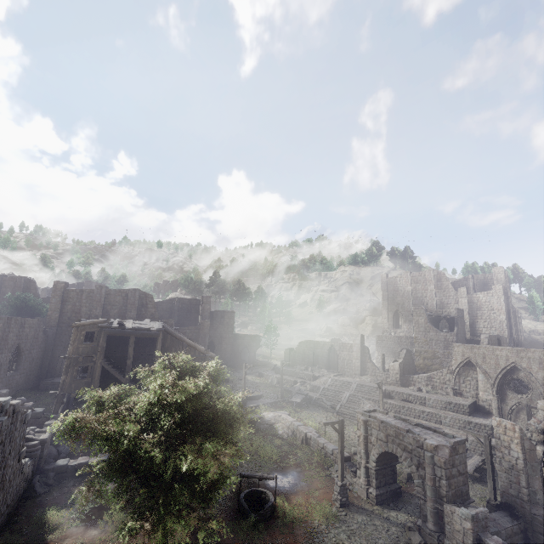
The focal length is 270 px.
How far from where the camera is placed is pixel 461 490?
47.0ft

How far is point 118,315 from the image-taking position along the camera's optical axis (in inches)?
1473

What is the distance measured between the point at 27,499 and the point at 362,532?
60.0ft

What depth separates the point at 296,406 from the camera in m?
33.5

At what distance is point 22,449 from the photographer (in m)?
13.8

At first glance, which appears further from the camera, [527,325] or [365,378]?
[527,325]

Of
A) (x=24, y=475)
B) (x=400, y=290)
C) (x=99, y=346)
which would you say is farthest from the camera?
(x=400, y=290)

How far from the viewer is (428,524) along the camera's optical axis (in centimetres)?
1405

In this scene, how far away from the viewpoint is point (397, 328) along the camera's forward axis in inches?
2258

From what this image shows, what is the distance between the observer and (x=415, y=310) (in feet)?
149

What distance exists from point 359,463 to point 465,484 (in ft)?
20.1

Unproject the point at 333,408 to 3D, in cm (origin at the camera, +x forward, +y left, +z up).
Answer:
(3412, -773, -1712)

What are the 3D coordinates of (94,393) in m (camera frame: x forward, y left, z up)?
(11.82, 7.70, -5.26)

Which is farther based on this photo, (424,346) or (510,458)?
(424,346)

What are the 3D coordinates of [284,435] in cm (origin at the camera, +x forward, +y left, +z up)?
(2534, -115, -1525)

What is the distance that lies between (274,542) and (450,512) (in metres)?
8.68

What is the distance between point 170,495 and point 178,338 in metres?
19.9

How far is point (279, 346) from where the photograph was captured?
76.5 metres

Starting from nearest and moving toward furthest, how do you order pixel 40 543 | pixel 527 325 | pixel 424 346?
1. pixel 40 543
2. pixel 424 346
3. pixel 527 325

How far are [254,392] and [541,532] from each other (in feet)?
93.3

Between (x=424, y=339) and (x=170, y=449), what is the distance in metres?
44.6

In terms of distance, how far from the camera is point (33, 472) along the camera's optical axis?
1569cm

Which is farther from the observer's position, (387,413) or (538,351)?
(538,351)
